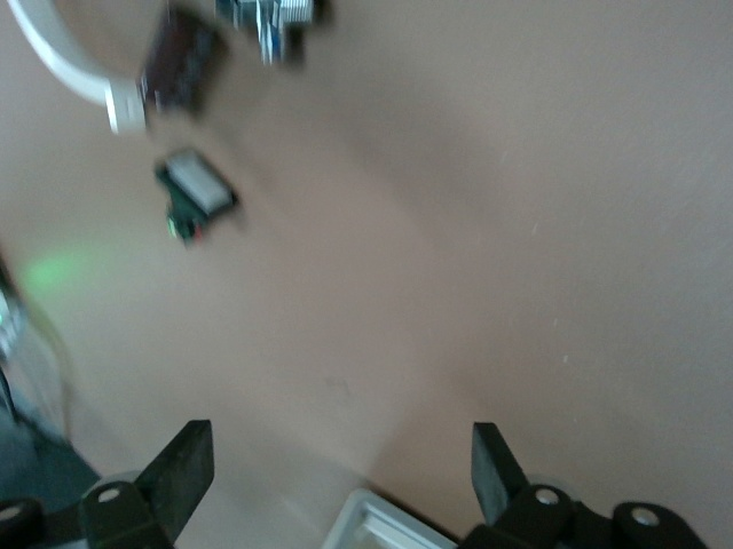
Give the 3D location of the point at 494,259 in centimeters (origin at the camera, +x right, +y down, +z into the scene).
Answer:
(7.2, -1.2, 25.9)

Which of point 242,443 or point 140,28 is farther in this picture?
point 242,443

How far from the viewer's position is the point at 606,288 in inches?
9.46

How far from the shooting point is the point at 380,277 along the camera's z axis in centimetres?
29.7

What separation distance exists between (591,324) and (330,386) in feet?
0.663

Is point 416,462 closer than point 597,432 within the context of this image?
No

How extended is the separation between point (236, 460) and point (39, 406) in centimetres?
35.5

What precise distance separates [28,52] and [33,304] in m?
0.290

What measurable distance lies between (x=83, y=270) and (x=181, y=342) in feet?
0.414

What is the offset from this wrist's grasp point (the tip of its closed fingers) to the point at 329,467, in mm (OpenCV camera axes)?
(-27, 111, 244)

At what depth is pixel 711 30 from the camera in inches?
7.08

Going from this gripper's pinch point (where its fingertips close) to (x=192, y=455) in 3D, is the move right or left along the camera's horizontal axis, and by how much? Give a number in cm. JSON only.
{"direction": "left", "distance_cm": 4.4}

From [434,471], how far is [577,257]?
0.695 ft

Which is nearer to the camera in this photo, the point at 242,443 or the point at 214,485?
the point at 242,443

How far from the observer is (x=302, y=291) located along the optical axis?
0.329 m

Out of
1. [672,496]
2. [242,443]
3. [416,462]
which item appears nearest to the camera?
[672,496]

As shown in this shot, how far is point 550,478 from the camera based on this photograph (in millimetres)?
311

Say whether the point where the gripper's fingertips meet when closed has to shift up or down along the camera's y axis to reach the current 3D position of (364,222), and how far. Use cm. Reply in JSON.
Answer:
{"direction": "up", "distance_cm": 9.9}

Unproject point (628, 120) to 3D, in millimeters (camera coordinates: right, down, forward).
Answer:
(119, -74, 204)

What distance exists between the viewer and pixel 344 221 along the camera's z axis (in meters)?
0.289

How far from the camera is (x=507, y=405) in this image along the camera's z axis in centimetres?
29.9

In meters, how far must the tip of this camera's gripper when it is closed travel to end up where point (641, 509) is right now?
0.098

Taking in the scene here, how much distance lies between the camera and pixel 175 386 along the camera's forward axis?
0.453 m

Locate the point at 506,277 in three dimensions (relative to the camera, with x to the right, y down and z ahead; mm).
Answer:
(80, -1, 261)

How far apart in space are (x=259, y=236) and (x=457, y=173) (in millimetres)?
153

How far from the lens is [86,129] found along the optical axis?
1.145 ft

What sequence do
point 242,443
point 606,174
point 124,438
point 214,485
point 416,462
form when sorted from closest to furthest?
point 606,174
point 416,462
point 242,443
point 214,485
point 124,438
